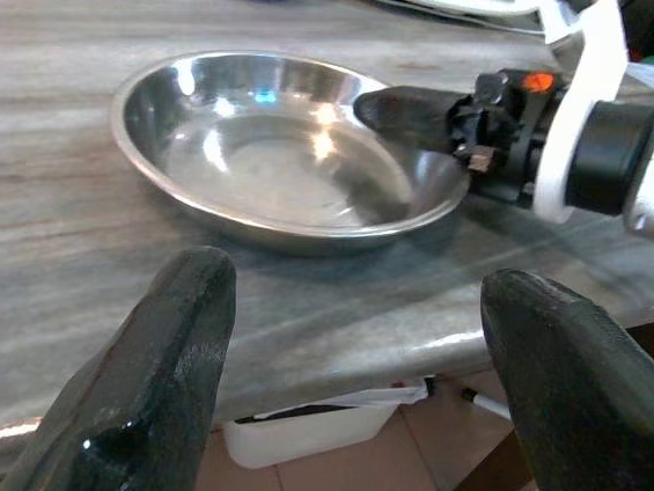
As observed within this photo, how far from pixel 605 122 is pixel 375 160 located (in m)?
0.105

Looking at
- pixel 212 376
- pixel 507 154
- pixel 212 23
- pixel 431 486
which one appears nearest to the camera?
pixel 212 376

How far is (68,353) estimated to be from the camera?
137 mm

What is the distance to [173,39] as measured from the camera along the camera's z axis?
32.5 cm

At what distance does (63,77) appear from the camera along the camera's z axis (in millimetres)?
257

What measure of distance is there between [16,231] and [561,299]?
17.6cm

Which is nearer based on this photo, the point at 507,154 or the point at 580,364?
the point at 580,364

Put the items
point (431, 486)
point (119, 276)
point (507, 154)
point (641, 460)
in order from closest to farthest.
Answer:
point (641, 460) < point (119, 276) < point (507, 154) < point (431, 486)

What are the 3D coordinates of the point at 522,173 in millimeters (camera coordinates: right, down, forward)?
(84, -31, 201)

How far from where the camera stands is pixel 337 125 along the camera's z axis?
0.868ft

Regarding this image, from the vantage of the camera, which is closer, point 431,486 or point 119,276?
point 119,276

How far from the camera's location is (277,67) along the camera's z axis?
26.8cm

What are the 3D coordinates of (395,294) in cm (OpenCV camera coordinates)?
(2.7, 1.9, 18.4)

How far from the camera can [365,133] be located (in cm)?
26.3

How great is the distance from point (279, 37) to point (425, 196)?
227 mm

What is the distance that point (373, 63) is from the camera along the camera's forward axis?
37.3 centimetres

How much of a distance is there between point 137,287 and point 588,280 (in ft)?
0.608

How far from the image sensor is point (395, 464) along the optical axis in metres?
0.858

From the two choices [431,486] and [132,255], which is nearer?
[132,255]

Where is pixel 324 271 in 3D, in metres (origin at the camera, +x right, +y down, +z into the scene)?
(-0.001, 0.010, 0.185)

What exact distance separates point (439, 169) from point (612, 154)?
0.072 m

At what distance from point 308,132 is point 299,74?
0.041 meters

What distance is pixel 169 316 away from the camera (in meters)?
0.072
